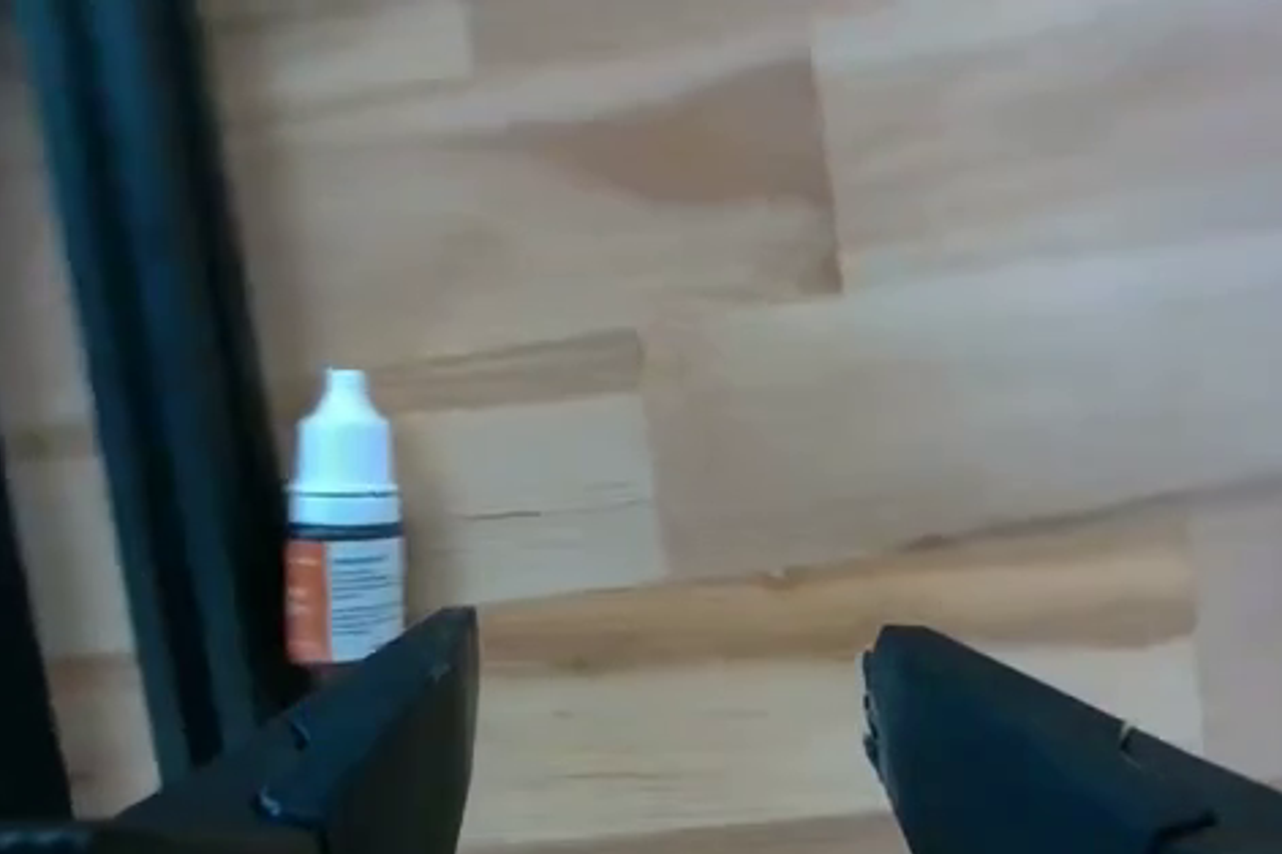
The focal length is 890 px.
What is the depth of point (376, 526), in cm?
16.5
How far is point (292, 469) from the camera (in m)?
0.171
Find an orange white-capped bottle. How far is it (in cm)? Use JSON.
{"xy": [349, 539], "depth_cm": 16.3}
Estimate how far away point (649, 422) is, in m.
0.165
